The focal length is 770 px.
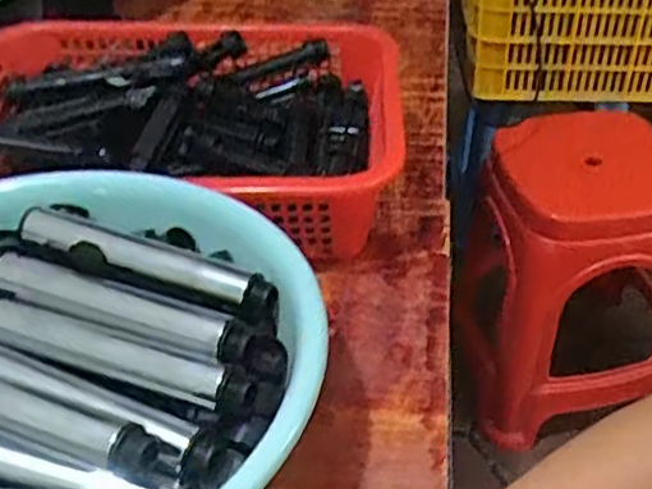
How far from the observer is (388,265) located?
1.934 feet

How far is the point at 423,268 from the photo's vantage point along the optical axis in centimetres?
58.4

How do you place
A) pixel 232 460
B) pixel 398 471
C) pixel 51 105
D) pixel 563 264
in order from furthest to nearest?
pixel 563 264
pixel 51 105
pixel 398 471
pixel 232 460

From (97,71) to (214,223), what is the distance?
25.5cm

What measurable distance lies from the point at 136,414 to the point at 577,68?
92.6 centimetres

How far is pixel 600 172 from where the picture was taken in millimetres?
1083

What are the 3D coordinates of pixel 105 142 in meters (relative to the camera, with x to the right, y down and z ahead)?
(-0.166, -0.076, 0.644)

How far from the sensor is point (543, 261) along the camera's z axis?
1.023 m

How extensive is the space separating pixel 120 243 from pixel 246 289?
7.9 cm

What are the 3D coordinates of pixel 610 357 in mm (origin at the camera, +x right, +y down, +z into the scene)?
(441, 174, 1144)

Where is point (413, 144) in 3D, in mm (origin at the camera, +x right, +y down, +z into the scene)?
(81, -91, 715)

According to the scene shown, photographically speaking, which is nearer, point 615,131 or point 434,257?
point 434,257

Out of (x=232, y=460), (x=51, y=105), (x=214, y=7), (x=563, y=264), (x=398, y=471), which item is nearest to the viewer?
(x=232, y=460)

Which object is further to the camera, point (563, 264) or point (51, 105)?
point (563, 264)

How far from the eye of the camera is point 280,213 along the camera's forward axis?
1.814ft

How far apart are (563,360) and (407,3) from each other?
56.1 centimetres

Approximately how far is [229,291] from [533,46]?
0.804m

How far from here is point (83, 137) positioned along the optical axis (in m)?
0.645

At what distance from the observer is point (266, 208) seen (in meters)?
0.551

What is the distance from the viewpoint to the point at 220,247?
50.1 cm

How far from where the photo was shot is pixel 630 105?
45.37 inches

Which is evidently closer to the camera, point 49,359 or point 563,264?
point 49,359

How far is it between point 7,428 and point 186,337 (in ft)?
0.301
